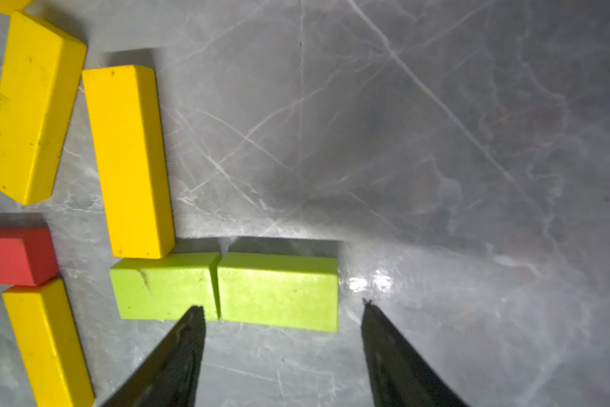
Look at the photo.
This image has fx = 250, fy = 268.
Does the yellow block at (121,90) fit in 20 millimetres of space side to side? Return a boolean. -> False
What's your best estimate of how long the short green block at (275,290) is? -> Roughly 59 millimetres
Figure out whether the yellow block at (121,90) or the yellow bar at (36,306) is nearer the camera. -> The yellow block
